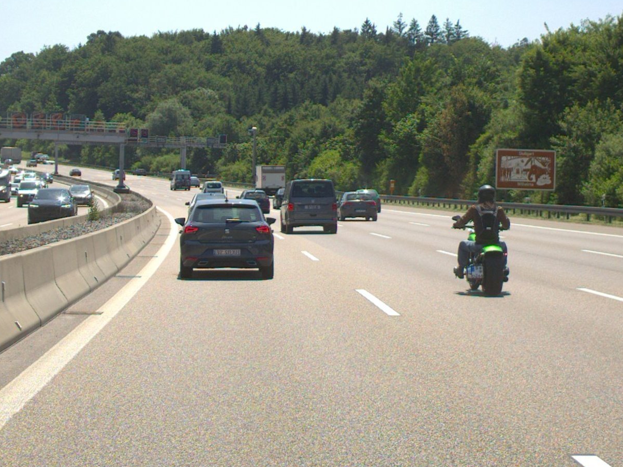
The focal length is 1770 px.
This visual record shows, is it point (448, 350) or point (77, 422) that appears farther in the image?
point (448, 350)

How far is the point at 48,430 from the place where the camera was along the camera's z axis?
1130 cm

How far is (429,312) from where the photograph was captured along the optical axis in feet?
74.0

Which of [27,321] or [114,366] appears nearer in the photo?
[114,366]

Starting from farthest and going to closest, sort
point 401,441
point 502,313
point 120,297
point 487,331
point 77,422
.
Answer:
point 120,297 → point 502,313 → point 487,331 → point 77,422 → point 401,441

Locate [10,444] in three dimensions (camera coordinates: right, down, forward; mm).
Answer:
(-1821, 1269, 10710)

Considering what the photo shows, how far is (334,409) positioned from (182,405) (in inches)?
42.6

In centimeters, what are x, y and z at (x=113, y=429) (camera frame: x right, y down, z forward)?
(-127, 125, 1138)

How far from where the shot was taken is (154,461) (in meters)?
10.0

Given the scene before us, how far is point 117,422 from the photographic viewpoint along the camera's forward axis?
11746 mm

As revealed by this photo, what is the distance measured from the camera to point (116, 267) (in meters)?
30.4

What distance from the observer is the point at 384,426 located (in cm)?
1159

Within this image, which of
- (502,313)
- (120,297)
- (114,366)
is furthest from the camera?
(120,297)

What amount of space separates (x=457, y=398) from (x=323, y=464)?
11.1 ft

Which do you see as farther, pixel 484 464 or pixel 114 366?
pixel 114 366

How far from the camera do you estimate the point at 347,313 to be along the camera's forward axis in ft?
72.6

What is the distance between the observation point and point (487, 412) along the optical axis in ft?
40.4

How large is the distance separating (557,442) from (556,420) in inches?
40.4

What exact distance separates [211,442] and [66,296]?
37.5 ft

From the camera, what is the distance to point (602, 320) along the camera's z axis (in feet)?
68.8

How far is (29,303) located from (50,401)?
6.17 metres

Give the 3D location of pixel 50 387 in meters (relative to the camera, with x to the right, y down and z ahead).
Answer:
(-2.02, 1.18, 13.73)

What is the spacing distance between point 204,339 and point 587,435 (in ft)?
25.1
